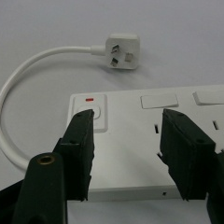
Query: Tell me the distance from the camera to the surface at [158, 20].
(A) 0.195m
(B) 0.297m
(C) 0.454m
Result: B
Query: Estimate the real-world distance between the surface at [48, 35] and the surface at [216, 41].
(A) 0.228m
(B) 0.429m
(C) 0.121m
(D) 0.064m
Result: A
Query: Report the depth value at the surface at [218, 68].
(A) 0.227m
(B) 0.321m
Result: A
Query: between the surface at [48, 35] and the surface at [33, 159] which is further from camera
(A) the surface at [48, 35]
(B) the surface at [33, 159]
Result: A
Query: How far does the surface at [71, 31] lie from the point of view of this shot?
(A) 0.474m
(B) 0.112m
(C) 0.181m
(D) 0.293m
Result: D
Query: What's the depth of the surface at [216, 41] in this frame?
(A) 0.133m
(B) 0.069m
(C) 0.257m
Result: C
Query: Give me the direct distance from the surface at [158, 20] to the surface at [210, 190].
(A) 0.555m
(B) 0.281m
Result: B
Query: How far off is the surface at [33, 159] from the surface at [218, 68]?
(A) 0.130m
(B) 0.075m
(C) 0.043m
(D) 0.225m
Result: D
